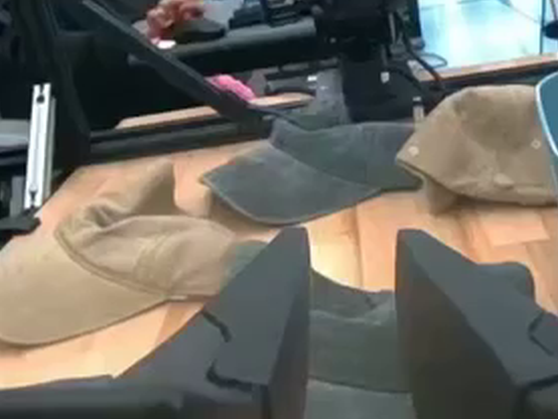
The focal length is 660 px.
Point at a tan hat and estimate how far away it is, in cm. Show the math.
Pixel: (476, 154)
Endpoints: (471, 89), (477, 198)
Size in pixels = sqrt((477 - 471)^2 + (198 - 89)^2) = 109 px
Physical size: about 8.6 cm
Depth = focal length * physical size / size in pixels = 660 * 8.6 / 109 = 52.1 cm
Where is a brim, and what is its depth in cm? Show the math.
Pixel: (274, 190)
Endpoints: (274, 224), (299, 163)
Size in pixels = sqrt((299 - 274)^2 + (224 - 163)^2) = 66 px
Physical size: about 5.7 cm
Depth = focal length * physical size / size in pixels = 660 * 5.7 / 66 = 57.0 cm
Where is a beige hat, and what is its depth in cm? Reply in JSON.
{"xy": [131, 254], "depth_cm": 48.1}
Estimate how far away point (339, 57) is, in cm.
75.4
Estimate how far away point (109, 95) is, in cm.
88.5
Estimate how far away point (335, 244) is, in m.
0.505
